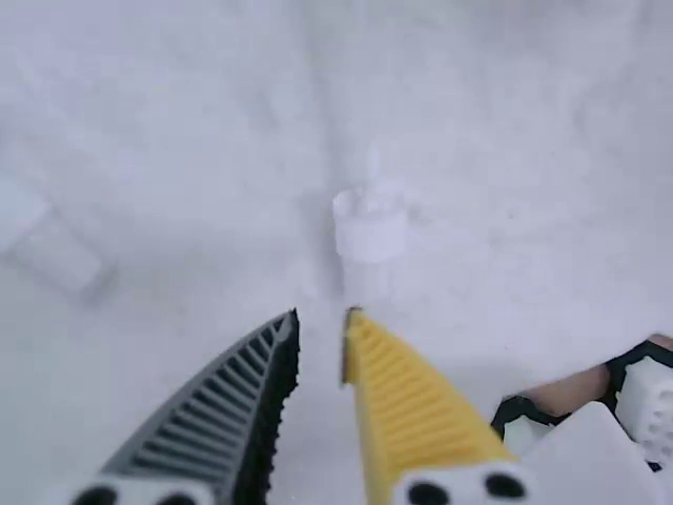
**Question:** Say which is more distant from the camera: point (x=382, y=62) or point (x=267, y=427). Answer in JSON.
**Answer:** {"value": "point (x=382, y=62)"}

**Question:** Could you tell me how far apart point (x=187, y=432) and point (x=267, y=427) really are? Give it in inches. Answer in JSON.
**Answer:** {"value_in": 0.7}

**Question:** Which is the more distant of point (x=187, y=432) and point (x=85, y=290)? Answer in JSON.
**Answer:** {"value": "point (x=85, y=290)"}

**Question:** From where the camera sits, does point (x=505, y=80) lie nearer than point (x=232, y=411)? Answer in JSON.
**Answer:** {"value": false}

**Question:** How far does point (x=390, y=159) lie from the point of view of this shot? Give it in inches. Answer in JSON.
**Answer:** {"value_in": 6.1}

